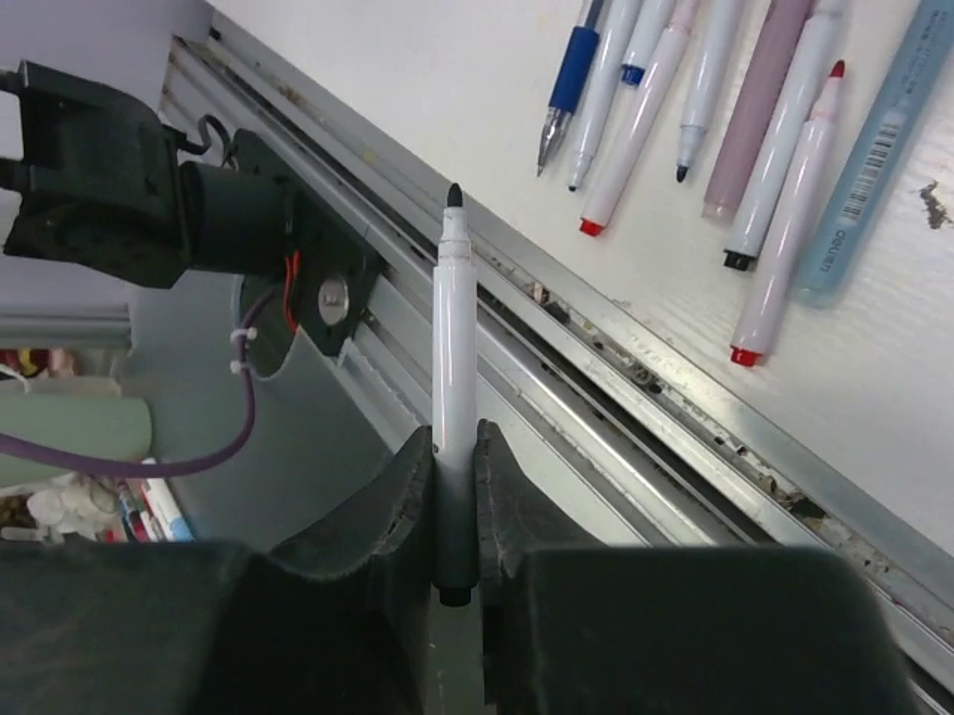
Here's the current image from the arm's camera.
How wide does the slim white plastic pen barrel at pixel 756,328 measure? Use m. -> Roughly 0.010 metres.
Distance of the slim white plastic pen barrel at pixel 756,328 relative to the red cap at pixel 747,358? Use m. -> Roughly 0.009 metres.
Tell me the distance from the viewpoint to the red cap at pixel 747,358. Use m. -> Roughly 0.178 metres.
